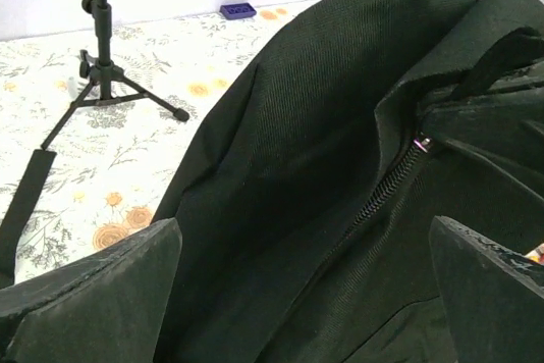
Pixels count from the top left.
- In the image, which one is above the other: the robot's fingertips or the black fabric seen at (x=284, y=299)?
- The robot's fingertips.
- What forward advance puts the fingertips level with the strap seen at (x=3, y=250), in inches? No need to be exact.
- 6 in.
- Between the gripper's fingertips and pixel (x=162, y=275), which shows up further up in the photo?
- The gripper's fingertips.
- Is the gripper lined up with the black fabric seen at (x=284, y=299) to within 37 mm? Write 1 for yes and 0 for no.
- 0
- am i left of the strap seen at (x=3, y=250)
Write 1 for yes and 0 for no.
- 0
